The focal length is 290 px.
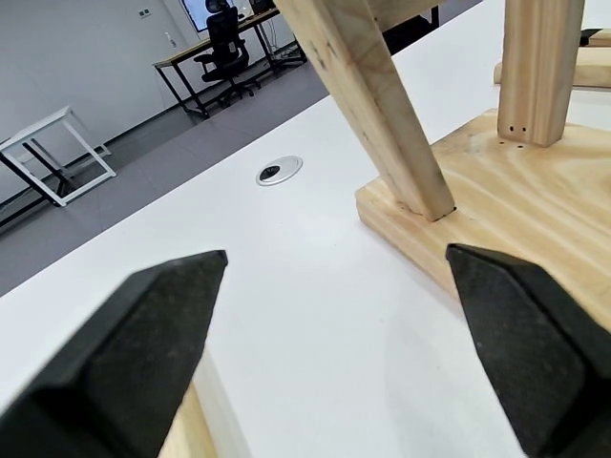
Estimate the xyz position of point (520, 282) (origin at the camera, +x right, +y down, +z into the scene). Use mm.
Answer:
(44, 8, 63)

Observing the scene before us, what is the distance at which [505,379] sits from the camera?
0.225 feet

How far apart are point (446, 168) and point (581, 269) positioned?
0.118 m

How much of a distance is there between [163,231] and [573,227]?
1.307 ft

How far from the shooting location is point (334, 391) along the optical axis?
16.5 cm

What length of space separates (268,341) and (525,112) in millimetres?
246

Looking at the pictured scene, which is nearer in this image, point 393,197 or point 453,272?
point 453,272

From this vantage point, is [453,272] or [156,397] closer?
[156,397]

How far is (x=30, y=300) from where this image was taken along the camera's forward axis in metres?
0.357

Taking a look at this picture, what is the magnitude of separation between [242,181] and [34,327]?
28.8 centimetres

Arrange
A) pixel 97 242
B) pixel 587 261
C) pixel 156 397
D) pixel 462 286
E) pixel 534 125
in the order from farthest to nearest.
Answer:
pixel 97 242, pixel 534 125, pixel 587 261, pixel 462 286, pixel 156 397

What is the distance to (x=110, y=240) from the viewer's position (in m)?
0.395

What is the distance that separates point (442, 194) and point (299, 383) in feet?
0.487

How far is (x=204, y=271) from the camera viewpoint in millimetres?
85

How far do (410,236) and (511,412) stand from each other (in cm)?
13.5

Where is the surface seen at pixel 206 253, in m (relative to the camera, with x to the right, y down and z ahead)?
(-0.034, 0.003, 0.089)

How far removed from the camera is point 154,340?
62mm

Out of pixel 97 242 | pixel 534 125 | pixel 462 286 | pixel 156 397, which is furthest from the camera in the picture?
pixel 97 242

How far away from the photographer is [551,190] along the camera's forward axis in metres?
0.182

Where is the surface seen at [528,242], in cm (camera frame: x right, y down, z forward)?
(11.7, -0.1, 16.1)

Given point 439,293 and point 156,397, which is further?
point 439,293

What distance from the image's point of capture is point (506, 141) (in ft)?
0.757

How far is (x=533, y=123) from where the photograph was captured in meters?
0.208
